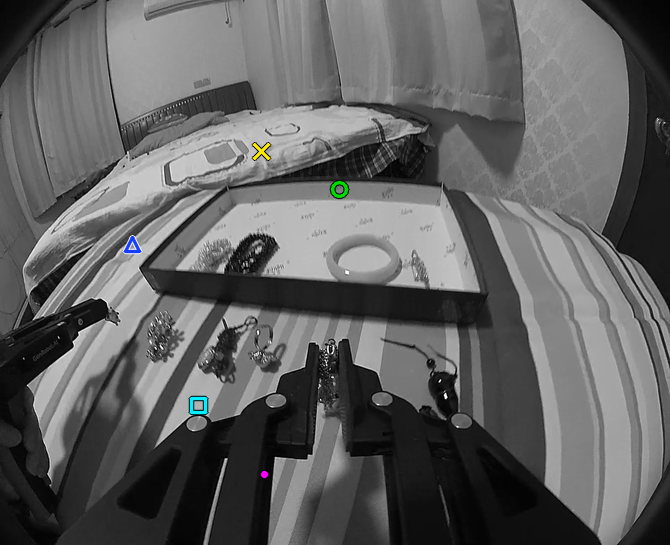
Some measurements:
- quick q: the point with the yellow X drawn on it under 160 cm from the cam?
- Yep
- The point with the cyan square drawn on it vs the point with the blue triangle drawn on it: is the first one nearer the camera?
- Yep
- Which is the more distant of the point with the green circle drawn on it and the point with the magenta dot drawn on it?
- The point with the green circle drawn on it
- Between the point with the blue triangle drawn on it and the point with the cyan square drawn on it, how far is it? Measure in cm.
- 36.6 cm
